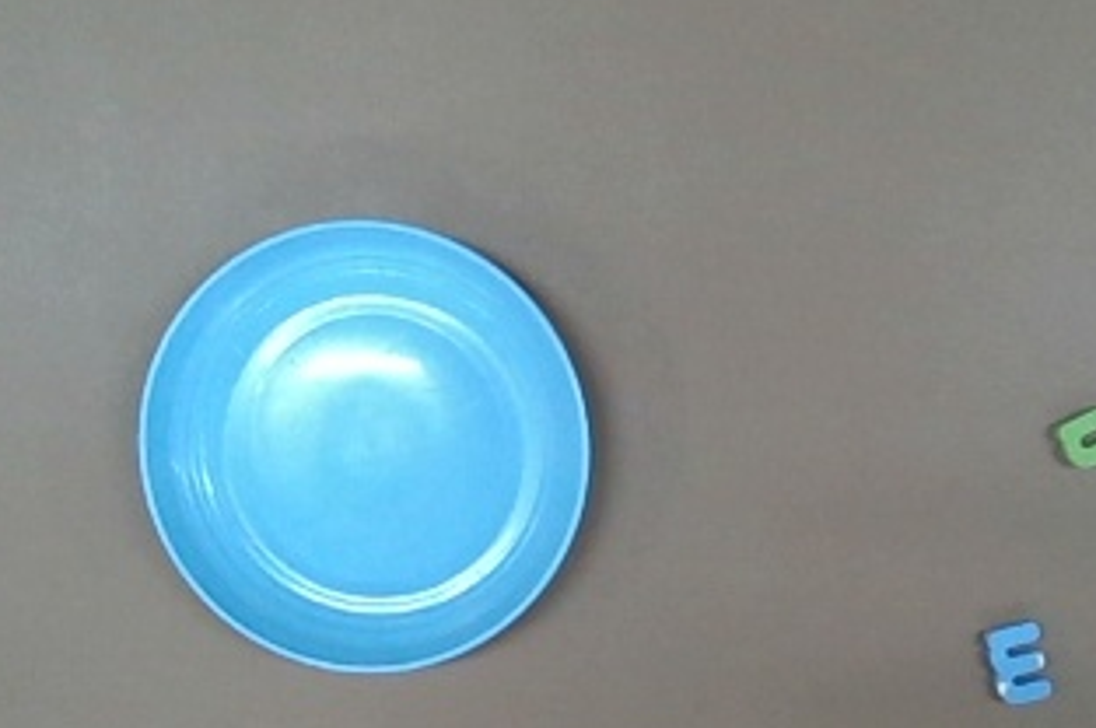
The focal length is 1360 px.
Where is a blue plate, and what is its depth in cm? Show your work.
Location: (362, 407)
Edge pixels: (141, 446), (590, 446)
Span in pixels = 590 − 141 = 449 px
Physical span ≈ 20.0 cm
Distance from the camera = focal length × physical span / span in pixels = 1360 × 20.0 / 449 = 60.6 cm
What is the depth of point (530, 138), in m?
0.601
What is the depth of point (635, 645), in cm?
63.4
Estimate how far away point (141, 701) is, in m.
0.642
